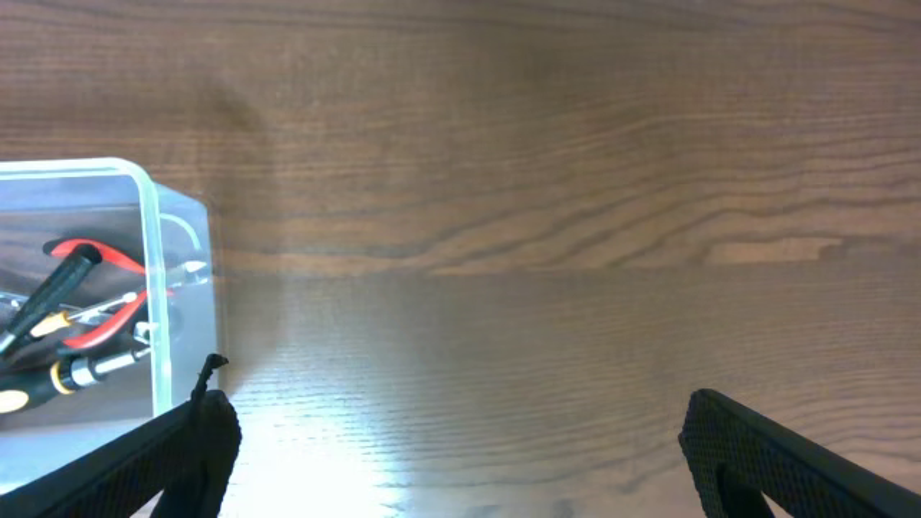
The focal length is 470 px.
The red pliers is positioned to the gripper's left.
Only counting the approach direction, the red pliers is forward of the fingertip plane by 23.3 cm.
